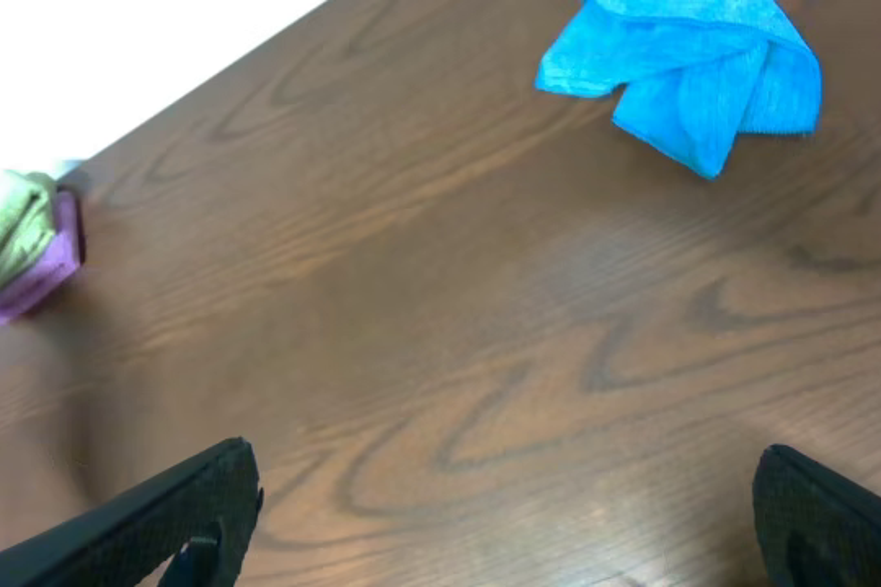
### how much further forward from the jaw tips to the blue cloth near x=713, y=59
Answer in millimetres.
379

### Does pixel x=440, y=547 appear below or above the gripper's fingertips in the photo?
Below

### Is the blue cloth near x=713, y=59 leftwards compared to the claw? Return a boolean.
False

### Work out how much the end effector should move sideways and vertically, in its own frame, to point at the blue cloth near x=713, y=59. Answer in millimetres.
164 to the right, then 65 up

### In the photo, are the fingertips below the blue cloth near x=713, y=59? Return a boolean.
True

